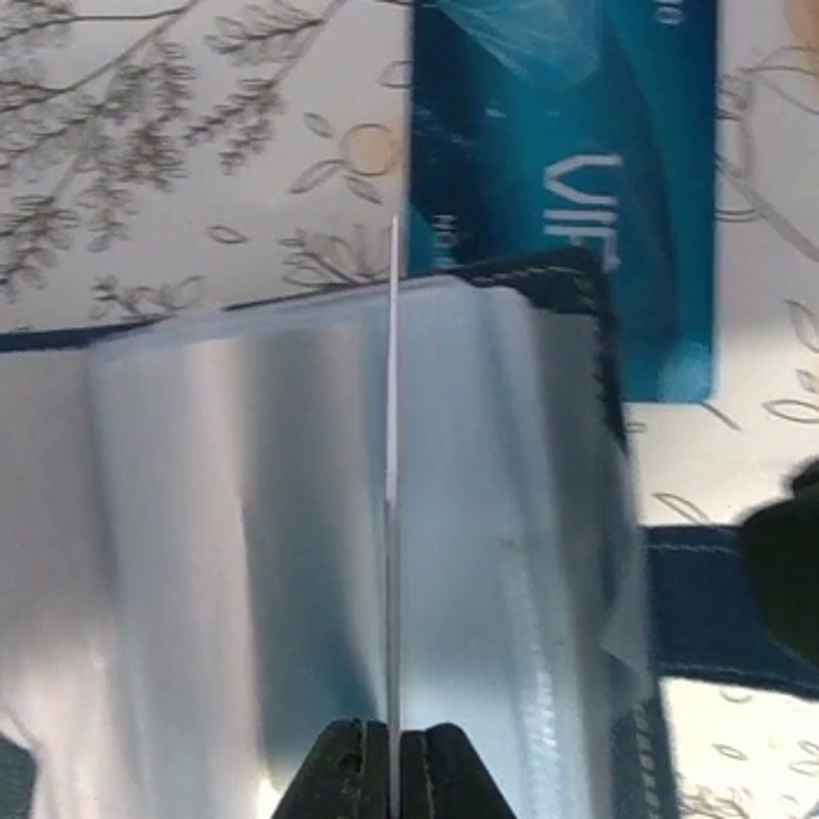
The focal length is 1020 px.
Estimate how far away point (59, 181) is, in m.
0.165
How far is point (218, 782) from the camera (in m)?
0.141
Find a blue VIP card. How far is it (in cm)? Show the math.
Location: (562, 38)
Edges: (410, 144), (714, 150)
Apparent span = sqrt((714 - 410)^2 + (150 - 144)^2) = 304 px
Actual span ≈ 5.2 cm
Distance = focal length * actual span / apparent span = 1020 * 5.2 / 304 = 17.4 cm
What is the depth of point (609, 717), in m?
0.142
